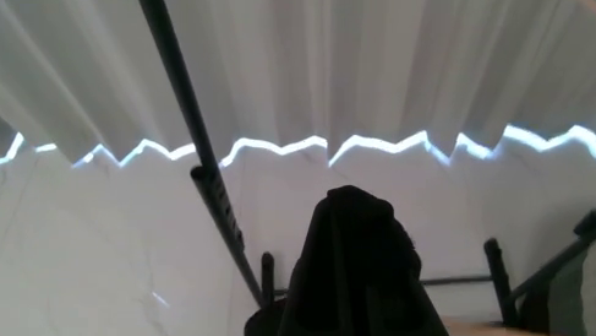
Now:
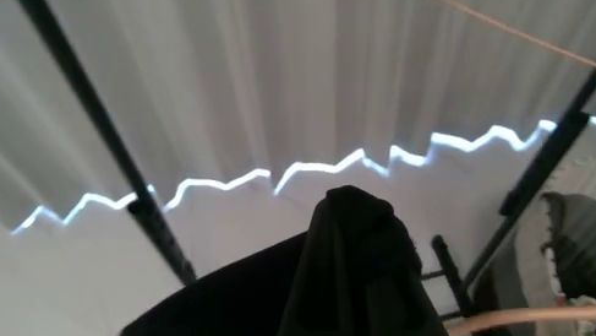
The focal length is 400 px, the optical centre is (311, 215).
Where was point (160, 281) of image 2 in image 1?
[205, 237]
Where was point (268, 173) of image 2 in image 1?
[326, 143]
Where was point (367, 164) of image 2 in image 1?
[428, 149]
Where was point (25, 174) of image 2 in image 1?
[90, 112]
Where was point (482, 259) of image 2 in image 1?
[541, 274]
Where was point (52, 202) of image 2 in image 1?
[111, 143]
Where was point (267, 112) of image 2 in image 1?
[335, 81]
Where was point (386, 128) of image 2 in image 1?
[457, 114]
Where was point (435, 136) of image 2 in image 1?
[508, 130]
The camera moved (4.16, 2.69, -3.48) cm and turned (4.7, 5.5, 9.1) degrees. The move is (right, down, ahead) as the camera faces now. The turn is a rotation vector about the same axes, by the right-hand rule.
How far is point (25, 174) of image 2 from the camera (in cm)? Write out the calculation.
In image 1: (90, 112)
Lens distortion: small
With the camera's turn undone = (90, 112) rotated by (-4.7, -5.5, -9.1) degrees = (29, 182)
Parallax in y = 182 − 174 = 8 px, too small to triangulate
Depth ≈ 133.1 cm
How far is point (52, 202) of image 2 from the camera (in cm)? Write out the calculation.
In image 1: (111, 143)
Lens distortion: small
With the camera's turn undone = (111, 143) rotated by (-4.7, -5.5, -9.1) degrees = (56, 210)
Parallax in y = 210 − 202 = 8 px, too small to triangulate
Depth ≈ 144.3 cm
